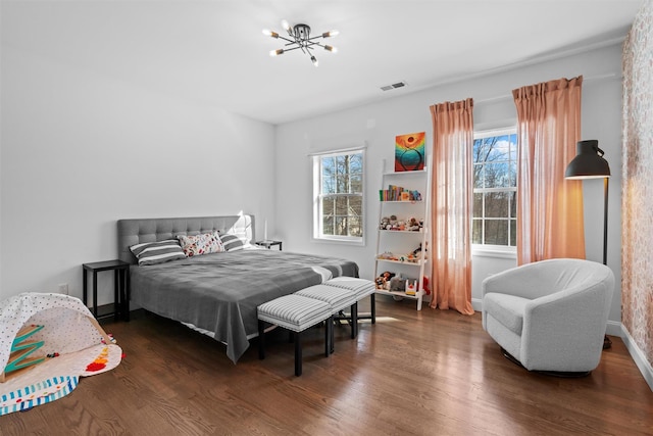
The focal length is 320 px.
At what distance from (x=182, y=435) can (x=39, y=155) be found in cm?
305

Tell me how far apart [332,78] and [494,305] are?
2.85 m

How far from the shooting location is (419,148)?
404 cm

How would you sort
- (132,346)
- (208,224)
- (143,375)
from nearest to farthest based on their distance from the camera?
1. (143,375)
2. (132,346)
3. (208,224)

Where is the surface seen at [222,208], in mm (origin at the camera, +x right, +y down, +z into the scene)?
(-1565, -139, 4848)

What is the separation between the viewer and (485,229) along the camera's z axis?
377cm

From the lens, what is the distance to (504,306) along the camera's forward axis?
2512 millimetres

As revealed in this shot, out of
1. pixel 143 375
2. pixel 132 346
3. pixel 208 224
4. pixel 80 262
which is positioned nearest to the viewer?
pixel 143 375

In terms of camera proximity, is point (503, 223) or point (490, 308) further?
point (503, 223)

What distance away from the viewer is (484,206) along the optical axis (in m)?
3.78

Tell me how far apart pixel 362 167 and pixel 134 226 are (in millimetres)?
3005

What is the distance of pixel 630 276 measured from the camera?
2.69 m

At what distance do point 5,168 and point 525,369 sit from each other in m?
4.72

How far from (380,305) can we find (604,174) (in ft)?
8.27

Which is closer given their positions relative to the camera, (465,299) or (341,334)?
(341,334)

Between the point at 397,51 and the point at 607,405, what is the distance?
312 centimetres

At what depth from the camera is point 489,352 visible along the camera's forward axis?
2648 mm

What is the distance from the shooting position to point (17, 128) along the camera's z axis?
9.87 feet

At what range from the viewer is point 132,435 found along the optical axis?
67.2 inches

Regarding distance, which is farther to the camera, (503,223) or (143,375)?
(503,223)

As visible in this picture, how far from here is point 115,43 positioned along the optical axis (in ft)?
9.41

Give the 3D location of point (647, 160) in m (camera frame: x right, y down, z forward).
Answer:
(2.30, -0.41, 2.30)

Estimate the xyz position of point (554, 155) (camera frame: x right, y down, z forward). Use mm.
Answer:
(2205, -602, 3102)
